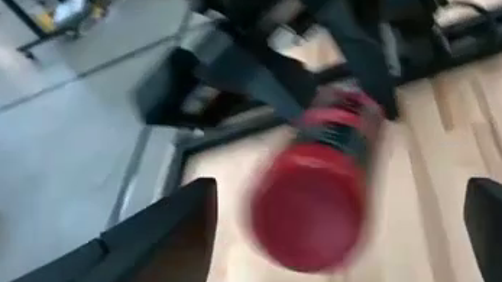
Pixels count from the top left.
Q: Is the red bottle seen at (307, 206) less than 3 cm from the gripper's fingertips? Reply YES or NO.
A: YES
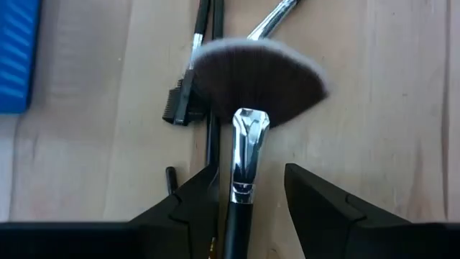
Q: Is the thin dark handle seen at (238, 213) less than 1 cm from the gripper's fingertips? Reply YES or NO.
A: NO
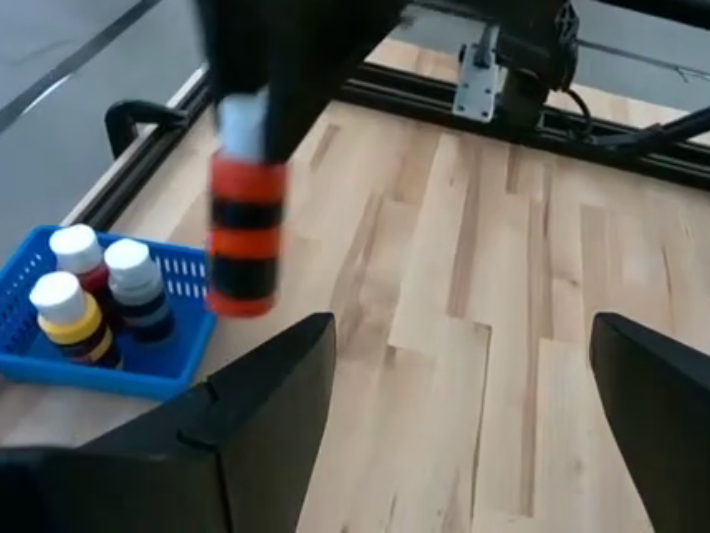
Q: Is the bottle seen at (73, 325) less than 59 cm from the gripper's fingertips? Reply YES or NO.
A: YES
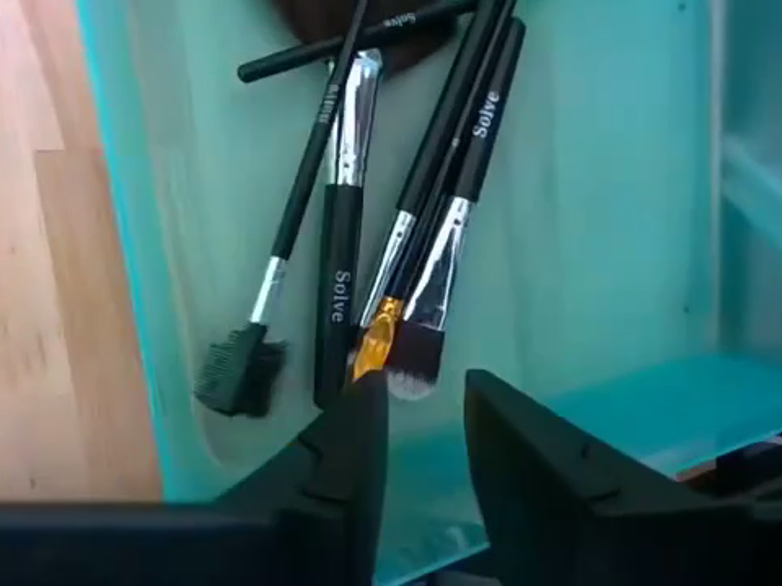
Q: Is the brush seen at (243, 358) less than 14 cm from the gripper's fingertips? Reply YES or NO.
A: YES
